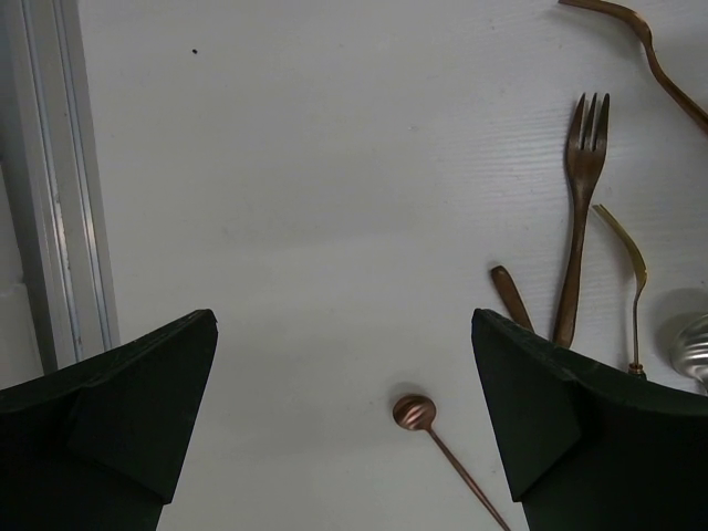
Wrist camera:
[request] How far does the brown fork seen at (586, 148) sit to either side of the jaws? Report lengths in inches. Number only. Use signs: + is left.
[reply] -6.0
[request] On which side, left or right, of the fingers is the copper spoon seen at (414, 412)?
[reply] right
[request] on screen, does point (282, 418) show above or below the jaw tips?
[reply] below
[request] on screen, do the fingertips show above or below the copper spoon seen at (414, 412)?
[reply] above
